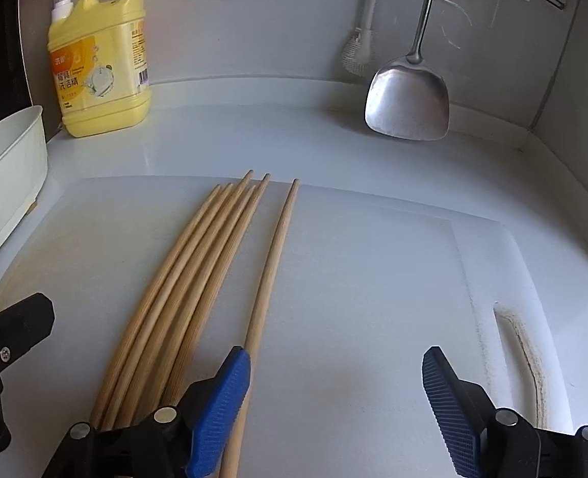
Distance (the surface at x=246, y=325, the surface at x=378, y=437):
80 mm
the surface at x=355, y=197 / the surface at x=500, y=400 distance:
165 mm
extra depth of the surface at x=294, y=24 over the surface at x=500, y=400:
213 mm
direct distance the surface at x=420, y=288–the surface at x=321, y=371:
76 mm
